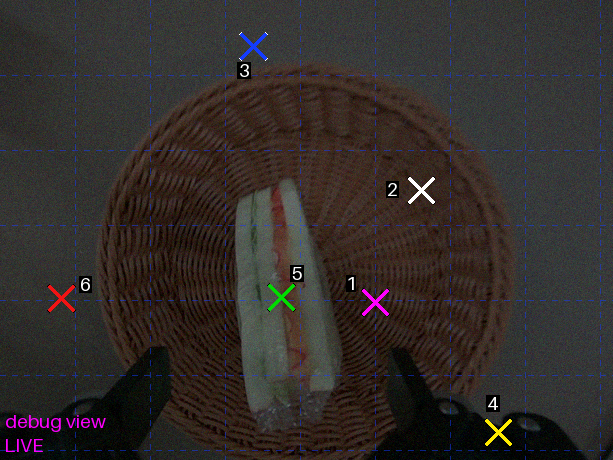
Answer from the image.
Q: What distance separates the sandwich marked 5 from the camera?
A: 21.5cm.
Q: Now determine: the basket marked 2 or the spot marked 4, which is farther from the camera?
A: The basket marked 2.
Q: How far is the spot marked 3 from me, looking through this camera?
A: 29.3cm.
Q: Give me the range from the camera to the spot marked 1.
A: 30.0cm.
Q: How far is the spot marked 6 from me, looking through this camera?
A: 32.6cm.
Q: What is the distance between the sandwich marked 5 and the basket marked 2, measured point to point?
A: 14.5cm.
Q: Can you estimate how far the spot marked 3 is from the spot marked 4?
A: 29.6cm.
